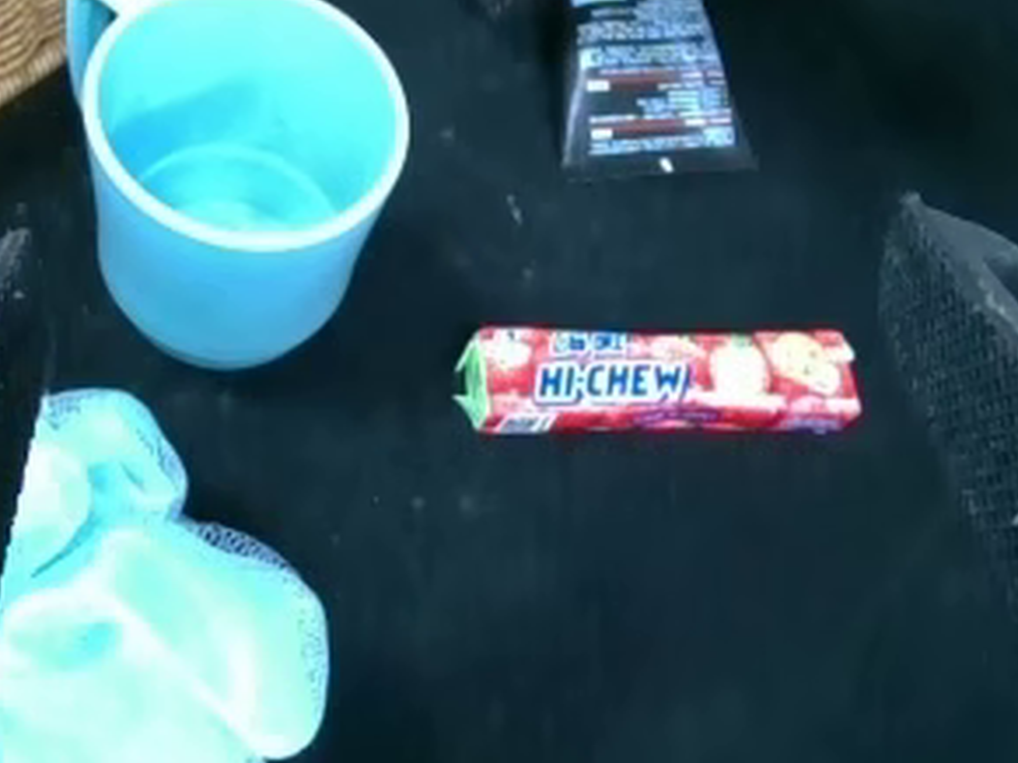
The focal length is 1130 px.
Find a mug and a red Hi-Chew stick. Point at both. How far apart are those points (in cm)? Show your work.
Mug: pixel (243, 110), depth ≈ 32.7 cm
Red Hi-Chew stick: pixel (547, 383), depth ≈ 34.0 cm
Gap in the image plane ≈ 12.0 cm
Depth gap = 34.0 - 32.7 = 1.3 cm
Distance = √(gap in the image plane² + depth gap²) = √(12.0² + 1.3²) = 12.1 cm
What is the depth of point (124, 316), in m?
0.343
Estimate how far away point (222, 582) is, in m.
0.228
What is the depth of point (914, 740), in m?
0.329
